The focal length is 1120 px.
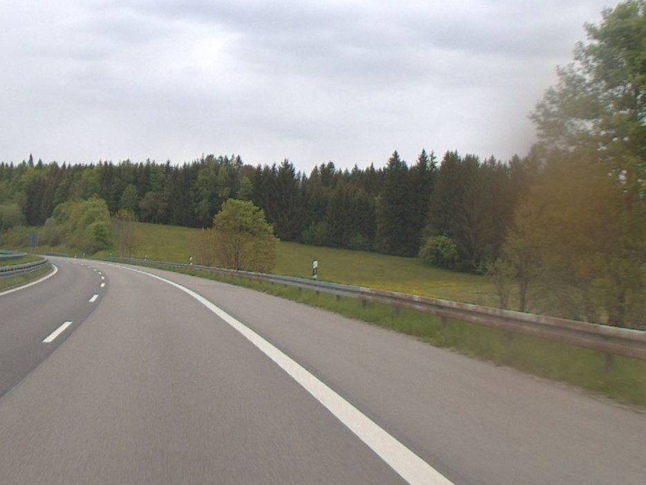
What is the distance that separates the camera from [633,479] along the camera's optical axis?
26.5 feet

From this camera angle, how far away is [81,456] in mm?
8379

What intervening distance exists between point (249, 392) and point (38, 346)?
6.97 metres

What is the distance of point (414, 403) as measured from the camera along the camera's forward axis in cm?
1184

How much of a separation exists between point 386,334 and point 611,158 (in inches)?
389

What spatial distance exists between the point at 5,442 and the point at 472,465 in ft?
12.2

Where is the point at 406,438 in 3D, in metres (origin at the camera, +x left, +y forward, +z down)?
(-0.69, 9.51, 1.57)

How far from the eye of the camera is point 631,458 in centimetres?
893

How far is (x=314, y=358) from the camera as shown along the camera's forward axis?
1681cm

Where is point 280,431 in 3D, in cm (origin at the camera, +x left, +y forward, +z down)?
(37, 976, 157)

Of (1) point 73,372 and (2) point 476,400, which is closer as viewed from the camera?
(2) point 476,400

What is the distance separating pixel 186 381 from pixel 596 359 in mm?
5435

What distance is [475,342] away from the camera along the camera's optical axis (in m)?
19.0

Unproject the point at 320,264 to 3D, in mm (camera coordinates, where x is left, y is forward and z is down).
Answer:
(110, 38281, 727)

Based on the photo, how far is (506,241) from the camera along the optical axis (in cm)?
3466

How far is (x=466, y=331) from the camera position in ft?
68.7

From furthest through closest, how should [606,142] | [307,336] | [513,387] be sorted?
1. [606,142]
2. [307,336]
3. [513,387]

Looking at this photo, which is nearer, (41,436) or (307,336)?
(41,436)

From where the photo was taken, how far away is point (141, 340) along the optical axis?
19675 mm

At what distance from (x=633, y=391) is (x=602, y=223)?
56.1ft

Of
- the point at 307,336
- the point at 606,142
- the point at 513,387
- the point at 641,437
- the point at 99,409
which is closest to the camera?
the point at 641,437

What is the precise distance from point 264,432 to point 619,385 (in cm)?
529
